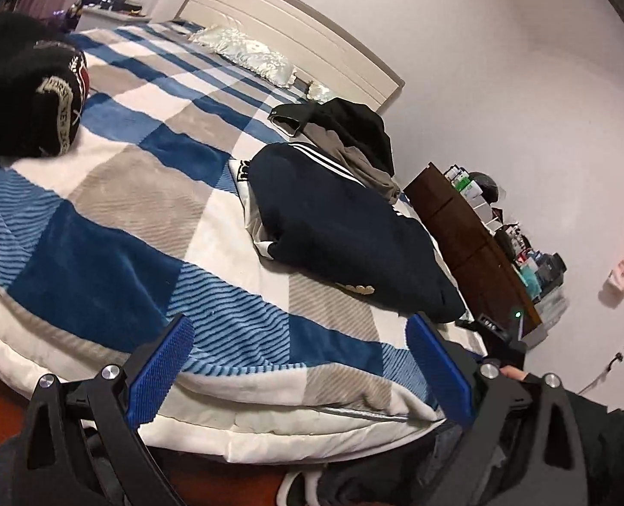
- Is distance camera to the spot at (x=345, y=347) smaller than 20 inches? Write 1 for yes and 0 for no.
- 1
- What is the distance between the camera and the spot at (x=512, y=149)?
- About 57.9 inches
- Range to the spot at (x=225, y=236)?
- About 12.7 inches
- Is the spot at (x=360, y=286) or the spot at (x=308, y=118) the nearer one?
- The spot at (x=360, y=286)
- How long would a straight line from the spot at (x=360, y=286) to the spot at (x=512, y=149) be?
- About 78.1 inches
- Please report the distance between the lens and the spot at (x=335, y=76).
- About 65.2 inches
